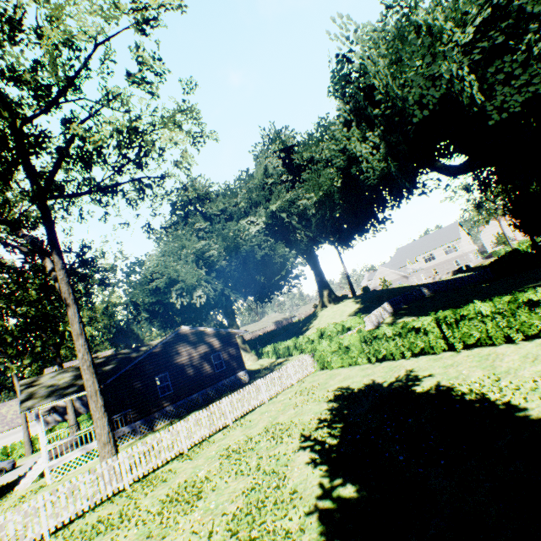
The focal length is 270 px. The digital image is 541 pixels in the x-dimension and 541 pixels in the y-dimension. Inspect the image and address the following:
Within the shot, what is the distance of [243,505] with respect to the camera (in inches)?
274

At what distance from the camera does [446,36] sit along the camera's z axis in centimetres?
1398

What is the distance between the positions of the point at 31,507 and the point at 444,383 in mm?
14871

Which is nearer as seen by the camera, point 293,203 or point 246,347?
point 246,347

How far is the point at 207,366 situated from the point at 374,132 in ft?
77.8

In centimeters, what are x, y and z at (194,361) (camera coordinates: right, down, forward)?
(-658, 791, 2353)

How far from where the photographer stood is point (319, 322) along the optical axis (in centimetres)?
3897

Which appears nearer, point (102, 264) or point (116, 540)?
point (116, 540)

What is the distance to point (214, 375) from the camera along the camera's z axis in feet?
79.0

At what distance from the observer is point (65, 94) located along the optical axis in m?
11.2

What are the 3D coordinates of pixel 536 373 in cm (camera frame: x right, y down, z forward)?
(792, 306, 806)

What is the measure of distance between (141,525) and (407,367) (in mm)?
11759

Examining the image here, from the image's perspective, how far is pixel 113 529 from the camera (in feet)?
26.8

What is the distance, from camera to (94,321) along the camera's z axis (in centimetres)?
3566

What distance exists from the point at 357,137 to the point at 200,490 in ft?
79.8

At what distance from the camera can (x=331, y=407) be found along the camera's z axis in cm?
1145

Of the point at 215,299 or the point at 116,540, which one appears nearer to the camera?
the point at 116,540

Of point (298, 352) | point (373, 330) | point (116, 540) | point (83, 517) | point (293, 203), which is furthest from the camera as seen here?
point (293, 203)

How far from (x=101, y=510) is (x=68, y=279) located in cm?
949

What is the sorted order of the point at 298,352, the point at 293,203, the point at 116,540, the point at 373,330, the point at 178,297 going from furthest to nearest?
the point at 293,203 > the point at 178,297 > the point at 298,352 > the point at 373,330 > the point at 116,540

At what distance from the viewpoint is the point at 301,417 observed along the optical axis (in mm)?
11594

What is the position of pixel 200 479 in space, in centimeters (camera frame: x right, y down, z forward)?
(-239, 717, 927)

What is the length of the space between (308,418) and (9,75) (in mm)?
17654
